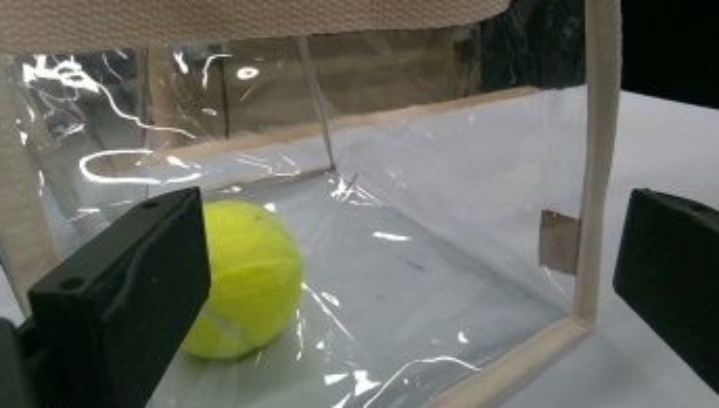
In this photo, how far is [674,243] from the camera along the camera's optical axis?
0.071 m

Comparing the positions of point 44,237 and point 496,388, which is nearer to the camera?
point 44,237

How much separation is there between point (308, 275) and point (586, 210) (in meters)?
0.153

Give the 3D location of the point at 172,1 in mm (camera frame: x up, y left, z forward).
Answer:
(50, 46, 112)

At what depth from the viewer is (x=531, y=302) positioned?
245 mm

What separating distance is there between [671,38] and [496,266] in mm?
835

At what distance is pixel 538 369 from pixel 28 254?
193mm

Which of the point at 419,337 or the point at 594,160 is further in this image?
the point at 419,337

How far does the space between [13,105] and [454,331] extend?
195 millimetres

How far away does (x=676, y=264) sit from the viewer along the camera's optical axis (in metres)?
0.071

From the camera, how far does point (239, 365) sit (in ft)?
0.680

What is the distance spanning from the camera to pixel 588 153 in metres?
0.184

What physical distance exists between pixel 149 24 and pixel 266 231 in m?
0.114

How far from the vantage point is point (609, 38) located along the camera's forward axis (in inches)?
6.25

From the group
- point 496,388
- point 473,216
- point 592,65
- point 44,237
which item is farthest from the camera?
point 473,216

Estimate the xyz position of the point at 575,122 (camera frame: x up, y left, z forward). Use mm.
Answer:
(35, -93, 194)

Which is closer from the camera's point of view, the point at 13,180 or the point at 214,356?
the point at 13,180

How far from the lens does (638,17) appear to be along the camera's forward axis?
34.87 inches

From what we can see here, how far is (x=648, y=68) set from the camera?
0.892 metres

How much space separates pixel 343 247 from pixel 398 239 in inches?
1.48

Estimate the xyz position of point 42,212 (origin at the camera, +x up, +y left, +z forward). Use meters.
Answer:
(-0.002, 0.075, 0.108)

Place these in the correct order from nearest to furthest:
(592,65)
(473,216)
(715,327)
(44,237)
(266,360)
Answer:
(715,327) → (44,237) → (592,65) → (266,360) → (473,216)

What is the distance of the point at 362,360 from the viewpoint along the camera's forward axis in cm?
20.9
